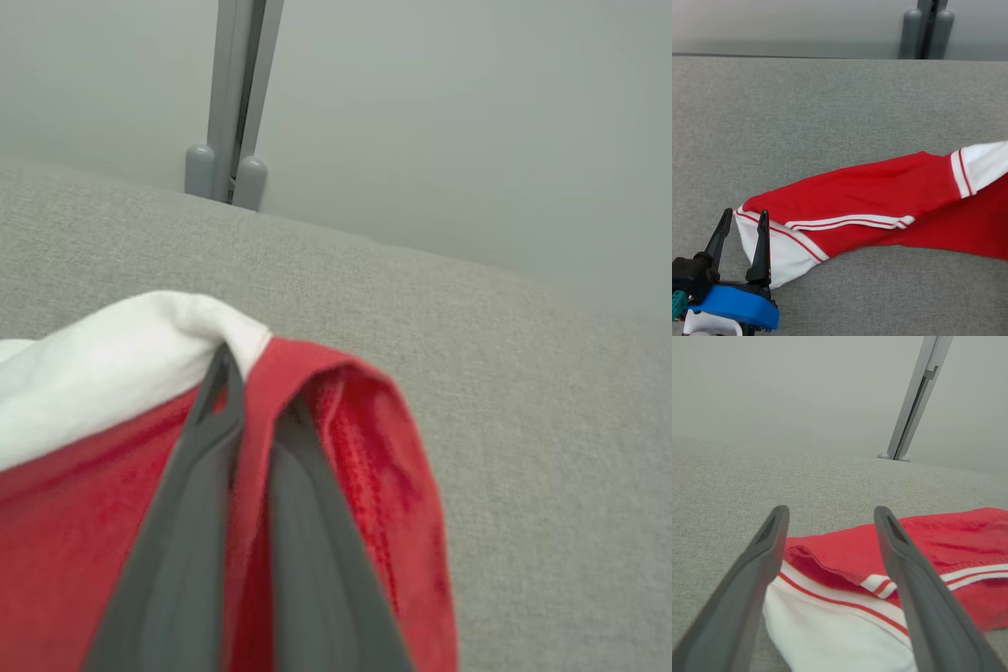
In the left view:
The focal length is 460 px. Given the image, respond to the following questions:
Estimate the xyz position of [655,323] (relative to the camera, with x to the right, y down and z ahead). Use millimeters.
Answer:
(244, -9, 392)

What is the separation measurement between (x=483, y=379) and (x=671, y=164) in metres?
0.458

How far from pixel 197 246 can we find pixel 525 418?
222 millimetres

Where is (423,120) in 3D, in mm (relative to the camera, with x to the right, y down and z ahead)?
(98, -246, 537)

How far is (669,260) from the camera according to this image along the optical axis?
26.03 inches

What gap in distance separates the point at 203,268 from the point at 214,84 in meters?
0.352

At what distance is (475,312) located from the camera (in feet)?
1.072

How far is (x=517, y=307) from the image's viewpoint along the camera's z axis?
34.8 centimetres

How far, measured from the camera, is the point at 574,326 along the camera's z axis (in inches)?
13.89

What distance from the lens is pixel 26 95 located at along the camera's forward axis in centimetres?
51.4

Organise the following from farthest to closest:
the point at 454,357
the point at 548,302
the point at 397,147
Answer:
the point at 397,147
the point at 548,302
the point at 454,357

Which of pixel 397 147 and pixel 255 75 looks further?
pixel 397 147

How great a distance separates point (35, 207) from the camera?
0.267 meters

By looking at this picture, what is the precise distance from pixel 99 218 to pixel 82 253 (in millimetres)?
40

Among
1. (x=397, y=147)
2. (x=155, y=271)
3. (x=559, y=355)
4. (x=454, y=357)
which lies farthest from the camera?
(x=397, y=147)

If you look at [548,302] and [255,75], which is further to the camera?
[255,75]

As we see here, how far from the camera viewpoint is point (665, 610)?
230mm

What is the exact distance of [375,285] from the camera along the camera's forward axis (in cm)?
31.4

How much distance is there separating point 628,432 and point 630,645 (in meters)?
0.121

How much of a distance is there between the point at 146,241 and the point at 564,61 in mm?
460

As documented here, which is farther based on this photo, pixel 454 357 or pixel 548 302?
pixel 548 302

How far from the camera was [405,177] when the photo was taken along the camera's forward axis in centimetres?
59.3

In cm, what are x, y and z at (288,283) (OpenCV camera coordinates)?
(-3.0, -3.4, 28.8)
